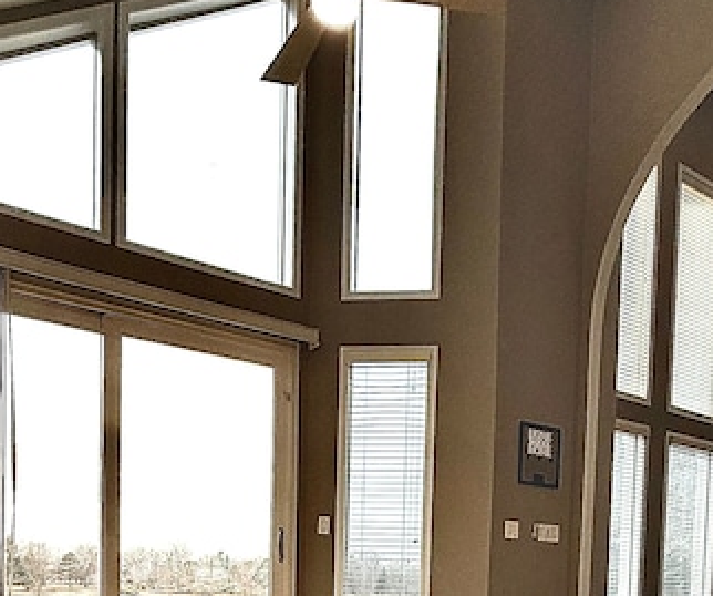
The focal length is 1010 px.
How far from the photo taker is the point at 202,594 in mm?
6191

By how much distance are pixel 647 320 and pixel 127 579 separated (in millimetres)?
4869

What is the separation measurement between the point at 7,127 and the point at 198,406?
195 cm

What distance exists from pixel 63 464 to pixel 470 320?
98.6 inches

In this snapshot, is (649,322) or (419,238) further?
(649,322)

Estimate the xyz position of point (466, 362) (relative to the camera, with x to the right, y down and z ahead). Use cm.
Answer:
(68, 40, 622)

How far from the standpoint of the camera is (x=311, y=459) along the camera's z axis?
21.5 ft

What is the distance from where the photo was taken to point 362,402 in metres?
6.49

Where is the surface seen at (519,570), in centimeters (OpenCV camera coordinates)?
(100, 167, 618)

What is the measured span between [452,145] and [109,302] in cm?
230

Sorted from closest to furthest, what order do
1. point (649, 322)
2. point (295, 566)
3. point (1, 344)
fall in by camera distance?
point (1, 344)
point (295, 566)
point (649, 322)

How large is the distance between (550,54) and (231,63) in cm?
208

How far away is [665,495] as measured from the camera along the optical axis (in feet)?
28.5

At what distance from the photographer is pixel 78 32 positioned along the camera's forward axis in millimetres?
6014

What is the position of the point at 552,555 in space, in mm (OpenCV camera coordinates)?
(1242, 1624, 6359)

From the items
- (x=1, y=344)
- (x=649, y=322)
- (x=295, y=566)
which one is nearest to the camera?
(x=1, y=344)

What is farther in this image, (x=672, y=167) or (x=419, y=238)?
(x=672, y=167)

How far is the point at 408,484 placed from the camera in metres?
6.29

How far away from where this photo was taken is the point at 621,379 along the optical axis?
8293 millimetres

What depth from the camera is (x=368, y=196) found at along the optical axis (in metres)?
6.70

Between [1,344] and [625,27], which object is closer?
[1,344]

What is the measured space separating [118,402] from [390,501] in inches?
69.1

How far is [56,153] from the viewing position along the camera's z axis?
589cm
